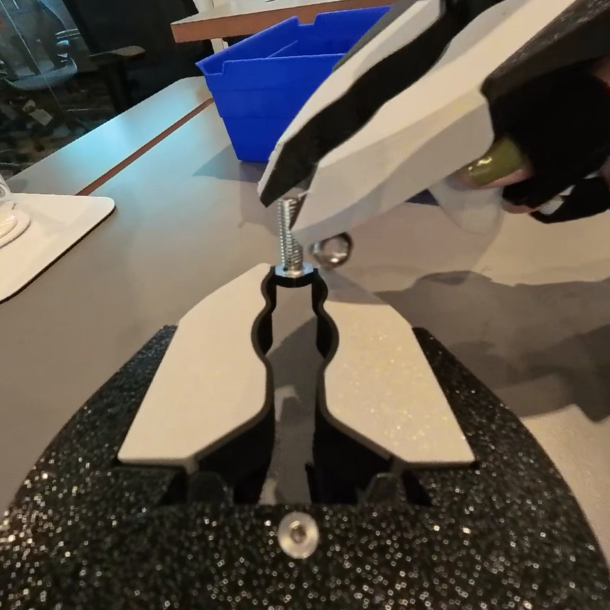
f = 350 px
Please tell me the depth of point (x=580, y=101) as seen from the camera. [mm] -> 86 millimeters
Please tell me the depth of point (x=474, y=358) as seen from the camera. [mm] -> 190 millimeters
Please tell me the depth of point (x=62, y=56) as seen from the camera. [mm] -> 2694 millimeters
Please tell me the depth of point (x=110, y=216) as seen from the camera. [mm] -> 352 millimeters
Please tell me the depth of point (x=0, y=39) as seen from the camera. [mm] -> 2472 millimeters
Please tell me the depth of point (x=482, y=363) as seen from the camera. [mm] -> 188 millimeters
